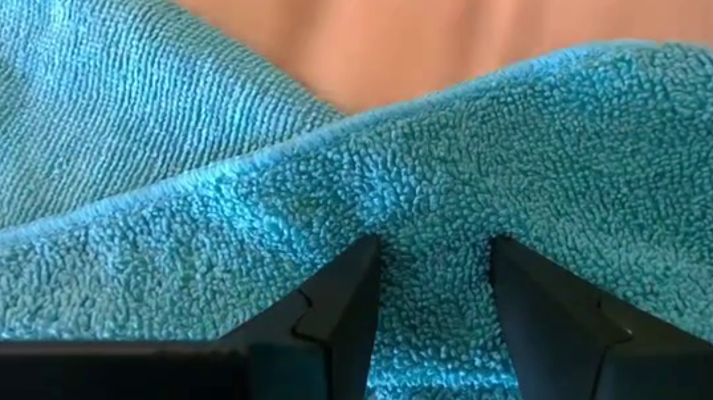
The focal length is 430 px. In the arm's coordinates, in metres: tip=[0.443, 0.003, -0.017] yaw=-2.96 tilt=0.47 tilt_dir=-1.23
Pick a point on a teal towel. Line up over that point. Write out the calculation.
Teal towel: at (434, 228)
Where the gripper would land: (444, 258)
Error right in the picture ~ -0.003 m
Error up in the picture ~ 0.008 m
Picture right, in the arm's axes = (cos(yaw), sin(yaw)) = (cos(-2.96), sin(-2.96)) = (-0.984, -0.181)
Picture up, in the arm's axes = (-sin(yaw), cos(yaw)) = (0.181, -0.984)
Move = error right * picture right + error up * picture up = -0.003 * (-0.984, -0.181) + 0.008 * (0.181, -0.984) = (0.004, -0.007) m
Goal = tip + move = (0.443, 0.003) + (0.004, -0.007) = (0.447, -0.004) m
Length of the move = sqrt(0.004**2 + (-0.007)**2) = 0.008 m
Lined up before moving (within 0.02 m)? 0.008 < 0.02, so yes
